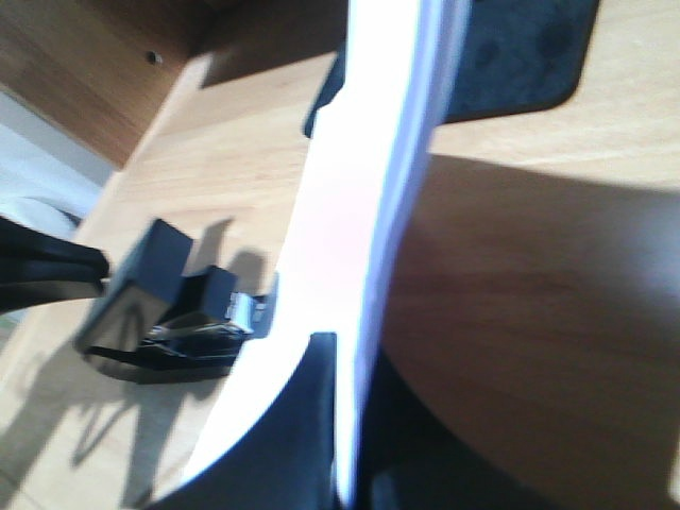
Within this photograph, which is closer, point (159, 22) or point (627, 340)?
point (627, 340)

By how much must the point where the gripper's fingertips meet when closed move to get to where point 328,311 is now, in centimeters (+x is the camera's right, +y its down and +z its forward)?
(-0.2, -0.9, 2.7)

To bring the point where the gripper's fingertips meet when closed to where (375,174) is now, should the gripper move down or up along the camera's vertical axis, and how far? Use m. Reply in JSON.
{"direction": "up", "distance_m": 0.045}

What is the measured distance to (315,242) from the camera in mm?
173

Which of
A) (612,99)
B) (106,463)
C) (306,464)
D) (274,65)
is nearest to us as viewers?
(306,464)

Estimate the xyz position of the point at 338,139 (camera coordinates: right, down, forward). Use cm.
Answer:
(0.1, -3.3, 17.7)

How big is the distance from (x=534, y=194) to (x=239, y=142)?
0.273 meters

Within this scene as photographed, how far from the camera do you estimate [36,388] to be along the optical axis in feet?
1.370

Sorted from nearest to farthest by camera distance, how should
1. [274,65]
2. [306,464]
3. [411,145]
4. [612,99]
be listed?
[306,464] < [411,145] < [612,99] < [274,65]

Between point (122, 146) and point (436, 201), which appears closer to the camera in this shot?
point (436, 201)

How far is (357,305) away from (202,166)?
36.6 centimetres

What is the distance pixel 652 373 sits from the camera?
14.7cm

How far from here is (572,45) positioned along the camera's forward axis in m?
0.220

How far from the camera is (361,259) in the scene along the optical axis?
0.129 m

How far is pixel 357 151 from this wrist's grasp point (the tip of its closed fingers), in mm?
62

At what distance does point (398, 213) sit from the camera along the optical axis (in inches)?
4.05

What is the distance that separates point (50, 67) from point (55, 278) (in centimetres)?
33.8

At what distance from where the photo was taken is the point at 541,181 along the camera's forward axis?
8.15 inches

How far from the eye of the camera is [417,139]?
102mm

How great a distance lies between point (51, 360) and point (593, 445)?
16.26 inches

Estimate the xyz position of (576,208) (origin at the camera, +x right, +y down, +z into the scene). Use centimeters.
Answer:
(8.8, -1.1, 19.2)

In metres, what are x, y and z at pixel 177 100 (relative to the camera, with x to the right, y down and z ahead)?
(-0.164, -0.143, 0.544)

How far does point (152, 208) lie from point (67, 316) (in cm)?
11.6

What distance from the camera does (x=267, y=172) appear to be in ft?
1.202

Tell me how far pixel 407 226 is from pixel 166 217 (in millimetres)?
273

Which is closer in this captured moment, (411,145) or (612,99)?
(411,145)

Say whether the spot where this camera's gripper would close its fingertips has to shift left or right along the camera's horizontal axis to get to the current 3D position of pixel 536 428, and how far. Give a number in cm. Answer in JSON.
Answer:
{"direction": "right", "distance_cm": 6.1}
